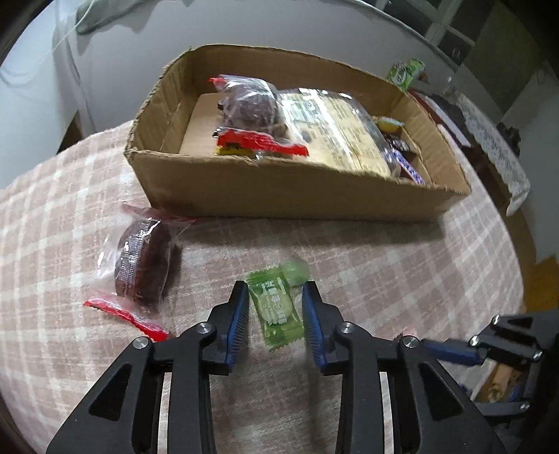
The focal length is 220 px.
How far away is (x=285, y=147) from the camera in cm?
11.8

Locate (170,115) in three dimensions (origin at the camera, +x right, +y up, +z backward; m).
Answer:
(-0.080, 0.089, -0.133)

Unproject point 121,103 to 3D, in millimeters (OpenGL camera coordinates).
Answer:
(-450, 374, -419)

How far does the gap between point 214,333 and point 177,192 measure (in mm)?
73

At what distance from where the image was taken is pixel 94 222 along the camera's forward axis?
119 millimetres

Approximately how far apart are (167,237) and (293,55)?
0.690 ft

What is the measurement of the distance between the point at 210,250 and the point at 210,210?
0.082 feet

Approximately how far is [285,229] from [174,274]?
0.079 metres

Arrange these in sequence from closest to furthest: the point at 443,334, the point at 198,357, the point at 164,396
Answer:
the point at 198,357 → the point at 164,396 → the point at 443,334

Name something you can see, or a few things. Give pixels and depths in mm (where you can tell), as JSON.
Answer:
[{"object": "green carton", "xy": [405, 72], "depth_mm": 533}, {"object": "clear red-ended wrapper", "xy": [143, 262]}, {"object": "green wrapped candy", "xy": [276, 307], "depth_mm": 120}, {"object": "cardboard box", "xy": [280, 196], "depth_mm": 117}]

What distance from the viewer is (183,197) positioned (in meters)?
0.110

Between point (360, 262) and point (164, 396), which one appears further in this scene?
point (360, 262)

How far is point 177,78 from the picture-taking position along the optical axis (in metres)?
0.133

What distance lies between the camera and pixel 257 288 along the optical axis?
125 mm

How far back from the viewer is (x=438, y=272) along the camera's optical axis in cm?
15.9

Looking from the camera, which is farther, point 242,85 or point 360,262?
point 360,262

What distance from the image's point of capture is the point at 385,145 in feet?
0.524

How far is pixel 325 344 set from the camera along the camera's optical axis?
2.81 inches
